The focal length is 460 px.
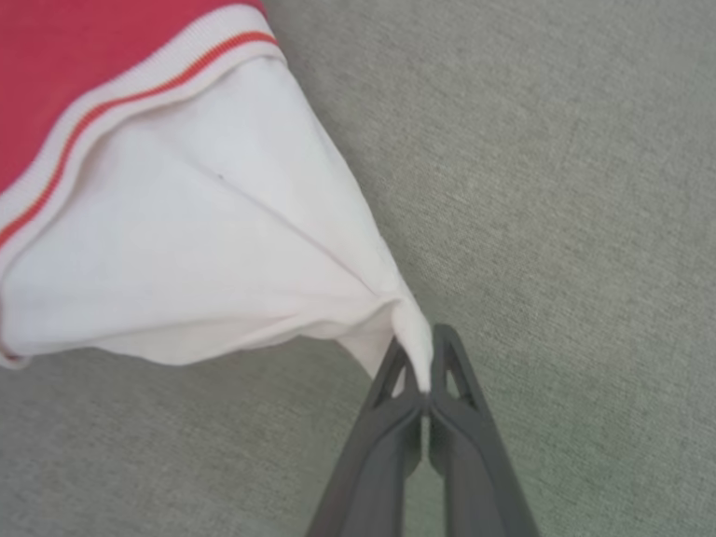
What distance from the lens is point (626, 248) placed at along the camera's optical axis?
0.175m

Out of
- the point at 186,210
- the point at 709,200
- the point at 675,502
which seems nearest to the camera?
the point at 186,210

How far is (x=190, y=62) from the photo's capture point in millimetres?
144

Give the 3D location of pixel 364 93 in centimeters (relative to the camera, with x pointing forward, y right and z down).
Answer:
(18.8, 0.3, -7.1)

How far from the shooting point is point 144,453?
0.162 metres

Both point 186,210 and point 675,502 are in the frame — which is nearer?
point 186,210

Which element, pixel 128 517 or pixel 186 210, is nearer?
pixel 186 210

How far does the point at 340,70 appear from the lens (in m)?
0.190

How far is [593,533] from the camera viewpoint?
15.4 centimetres

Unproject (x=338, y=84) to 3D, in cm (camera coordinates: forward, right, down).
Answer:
(18.8, -0.7, -7.5)

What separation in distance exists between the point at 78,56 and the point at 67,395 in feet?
0.361

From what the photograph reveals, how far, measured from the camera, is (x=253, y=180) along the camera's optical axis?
130 mm

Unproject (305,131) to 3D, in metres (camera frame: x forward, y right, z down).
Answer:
(0.133, -0.014, -0.039)

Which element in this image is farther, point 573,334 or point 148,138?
point 573,334

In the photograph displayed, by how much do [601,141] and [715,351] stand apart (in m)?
0.098

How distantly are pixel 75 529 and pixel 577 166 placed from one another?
0.223 metres

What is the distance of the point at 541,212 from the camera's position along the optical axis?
0.178 m

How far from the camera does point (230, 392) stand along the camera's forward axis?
164mm

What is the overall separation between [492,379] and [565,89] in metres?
0.130

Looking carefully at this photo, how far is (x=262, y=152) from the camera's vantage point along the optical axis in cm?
13.2

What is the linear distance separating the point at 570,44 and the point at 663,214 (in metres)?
0.090

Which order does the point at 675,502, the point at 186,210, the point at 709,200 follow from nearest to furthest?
the point at 186,210, the point at 675,502, the point at 709,200

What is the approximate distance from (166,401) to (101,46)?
0.383 ft
